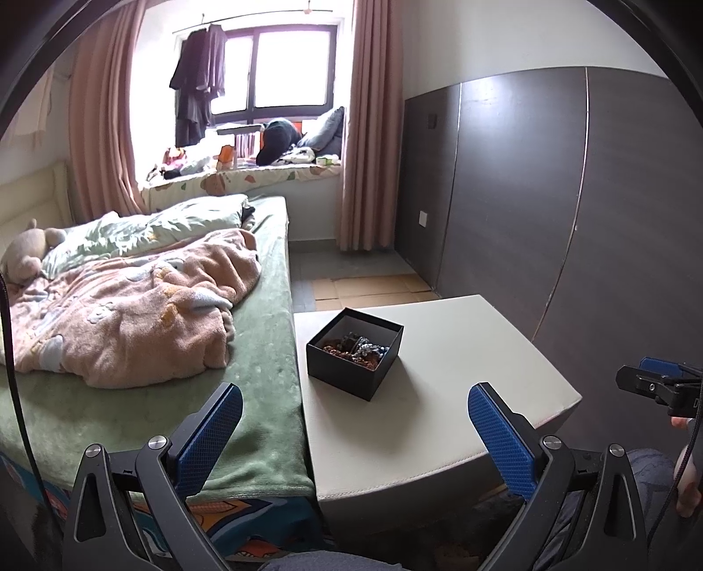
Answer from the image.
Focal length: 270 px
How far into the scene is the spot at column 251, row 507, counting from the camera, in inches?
8.6 in
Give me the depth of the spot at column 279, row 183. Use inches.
66.3 in
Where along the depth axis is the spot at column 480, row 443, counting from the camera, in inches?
11.3 in
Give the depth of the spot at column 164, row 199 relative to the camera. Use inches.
58.6 in
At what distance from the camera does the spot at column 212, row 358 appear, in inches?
14.9 in
